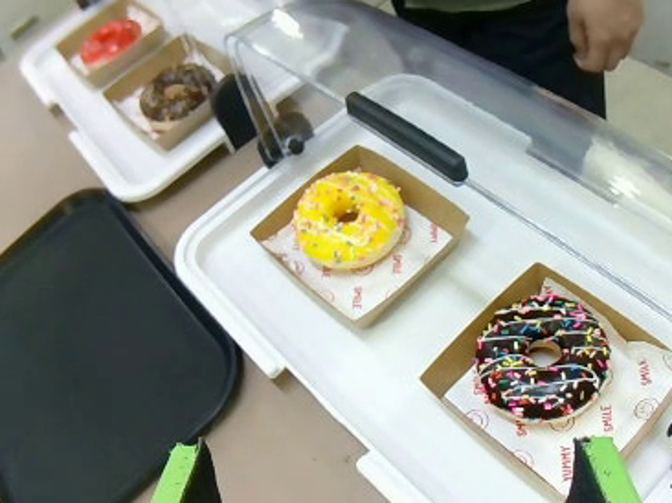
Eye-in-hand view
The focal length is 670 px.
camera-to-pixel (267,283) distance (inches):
22.5
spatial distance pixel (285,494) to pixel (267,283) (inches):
7.3
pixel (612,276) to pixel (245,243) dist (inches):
12.6
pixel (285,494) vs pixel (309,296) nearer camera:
pixel (285,494)
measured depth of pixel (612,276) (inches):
18.8
